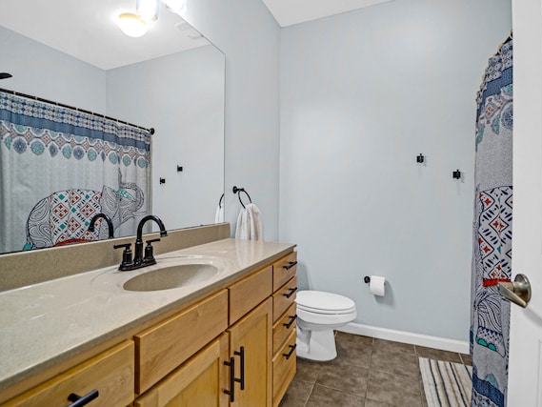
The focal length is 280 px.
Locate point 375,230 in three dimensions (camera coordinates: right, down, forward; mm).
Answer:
(866, 221, 2307)

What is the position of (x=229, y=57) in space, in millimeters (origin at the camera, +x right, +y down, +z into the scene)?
(-286, -994, 1914)

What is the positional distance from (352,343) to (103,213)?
2.02 metres

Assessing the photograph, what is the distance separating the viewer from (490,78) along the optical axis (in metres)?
1.29

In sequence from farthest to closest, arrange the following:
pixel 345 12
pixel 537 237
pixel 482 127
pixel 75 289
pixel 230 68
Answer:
pixel 345 12 → pixel 230 68 → pixel 482 127 → pixel 75 289 → pixel 537 237

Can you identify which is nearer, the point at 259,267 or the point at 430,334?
the point at 259,267

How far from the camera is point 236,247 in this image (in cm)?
156

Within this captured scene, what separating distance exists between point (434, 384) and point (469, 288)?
0.74 meters

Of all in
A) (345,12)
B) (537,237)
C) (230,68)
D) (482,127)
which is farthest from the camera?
(345,12)

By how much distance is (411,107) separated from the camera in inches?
86.1

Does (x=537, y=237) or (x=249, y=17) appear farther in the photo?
(x=249, y=17)

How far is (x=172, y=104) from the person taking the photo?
1482 millimetres

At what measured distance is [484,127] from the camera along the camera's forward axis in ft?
4.35

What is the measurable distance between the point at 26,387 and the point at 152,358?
0.86ft

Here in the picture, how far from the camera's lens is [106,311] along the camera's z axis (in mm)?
687

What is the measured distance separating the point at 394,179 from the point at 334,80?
3.28ft

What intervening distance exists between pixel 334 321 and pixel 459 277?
1025 millimetres

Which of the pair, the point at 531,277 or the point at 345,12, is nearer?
the point at 531,277

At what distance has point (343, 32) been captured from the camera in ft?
7.88

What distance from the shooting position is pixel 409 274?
2.21 m

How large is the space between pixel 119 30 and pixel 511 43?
164cm

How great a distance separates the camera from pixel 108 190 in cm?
118

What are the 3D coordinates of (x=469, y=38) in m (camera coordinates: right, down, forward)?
(1.44, -1.20, 2.03)
